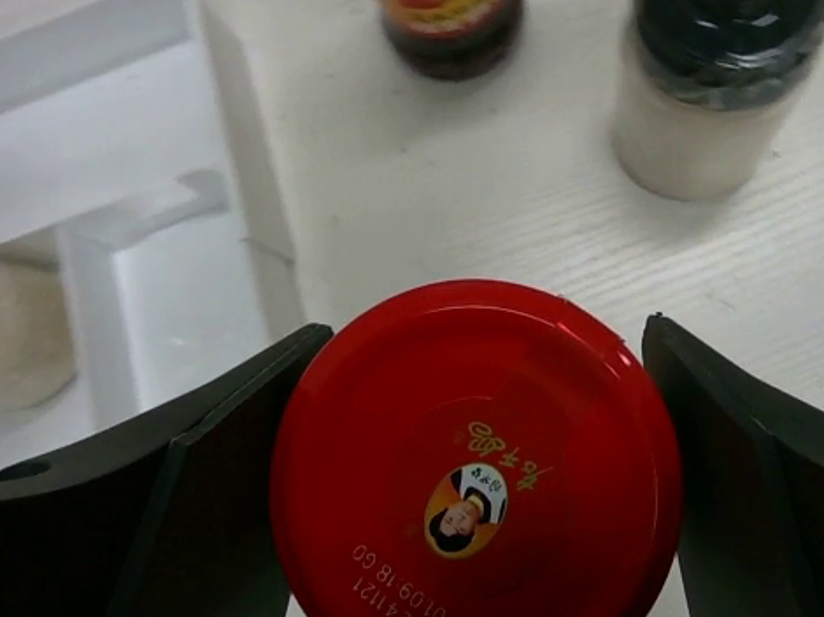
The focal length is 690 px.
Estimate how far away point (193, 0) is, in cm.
29.7
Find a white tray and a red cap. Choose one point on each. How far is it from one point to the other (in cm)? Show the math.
White tray: pixel (106, 128), depth ~ 33.6 cm
Red cap: pixel (475, 470), depth ~ 10.4 cm
Gap across the image ~ 21.5 cm
Depth gap = 33.6 - 10.4 = 23.2 cm
Distance = sqrt(gap across the image**2 + depth gap**2) = sqrt(21.5**2 + 23.2**2) = 31.6 cm
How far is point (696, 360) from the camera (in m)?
0.12
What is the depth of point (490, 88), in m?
0.32
